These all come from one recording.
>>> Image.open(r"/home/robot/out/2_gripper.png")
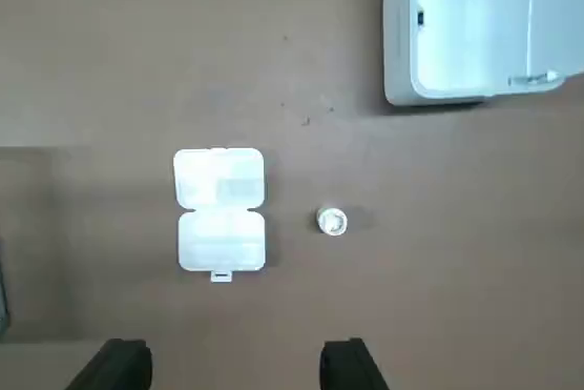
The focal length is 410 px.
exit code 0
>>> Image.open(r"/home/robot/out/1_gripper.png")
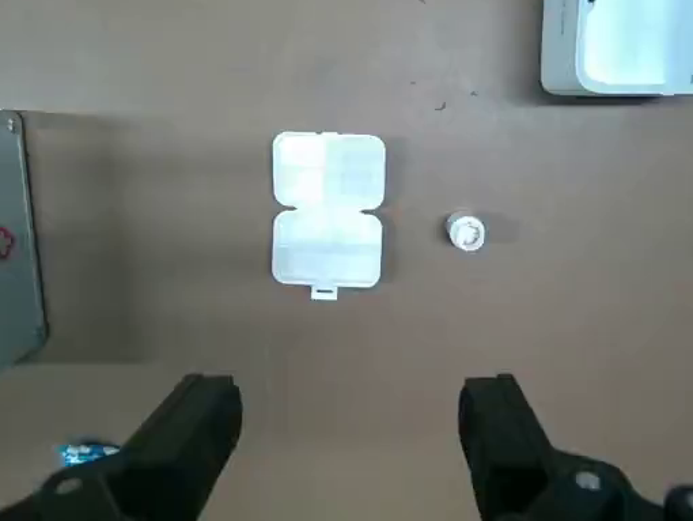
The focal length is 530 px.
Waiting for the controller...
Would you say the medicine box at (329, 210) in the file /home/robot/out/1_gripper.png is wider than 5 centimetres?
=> Yes
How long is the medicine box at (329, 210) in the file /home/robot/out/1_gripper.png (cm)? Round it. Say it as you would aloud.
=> Sixteen centimetres
